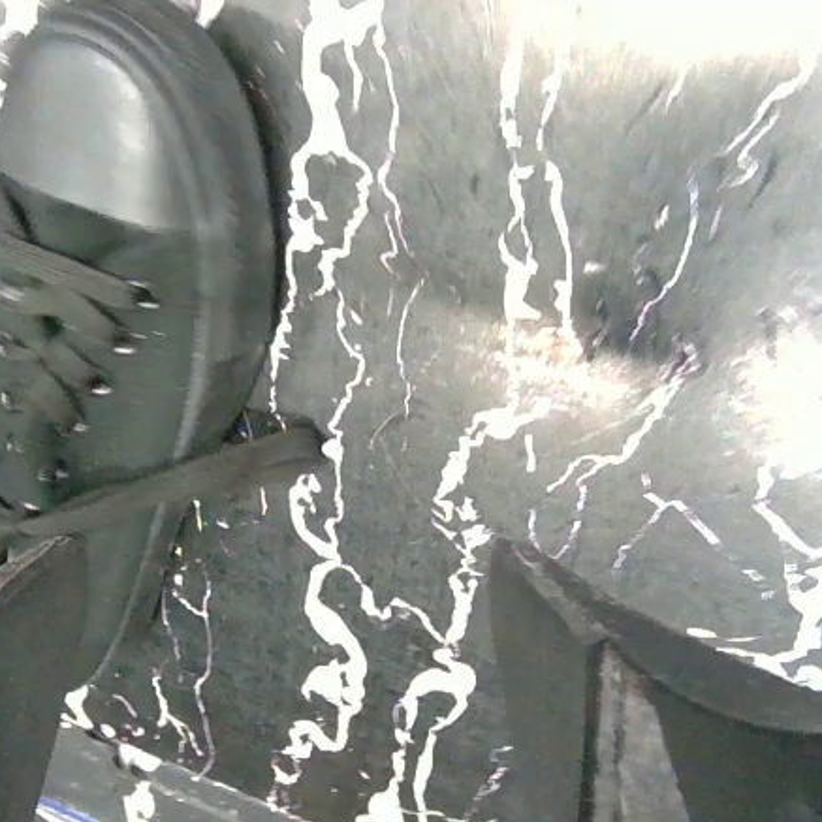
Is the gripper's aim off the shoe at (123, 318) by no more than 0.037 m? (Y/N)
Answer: N.
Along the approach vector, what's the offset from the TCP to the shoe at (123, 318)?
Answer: 9.7 cm.
